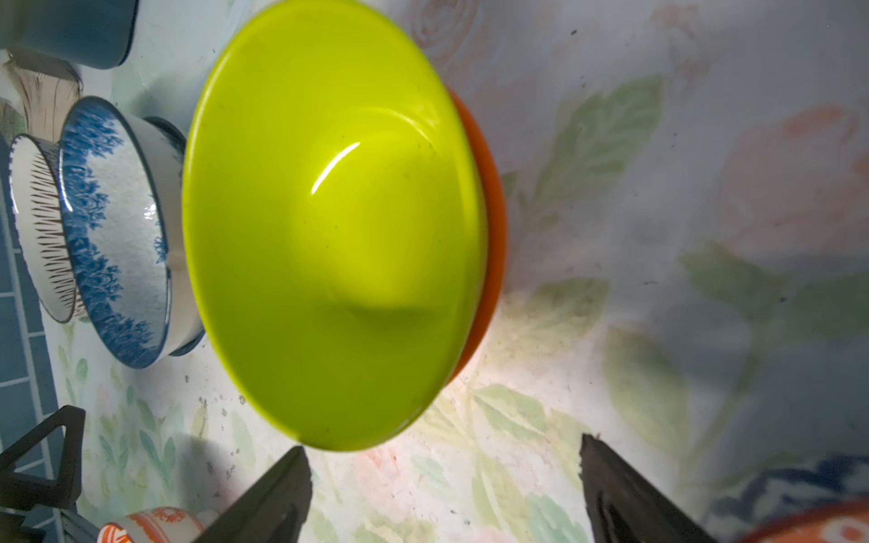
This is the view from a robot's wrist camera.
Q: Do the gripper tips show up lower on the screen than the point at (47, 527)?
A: No.
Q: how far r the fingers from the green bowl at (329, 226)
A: 94 mm.
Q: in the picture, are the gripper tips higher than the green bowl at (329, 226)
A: No.
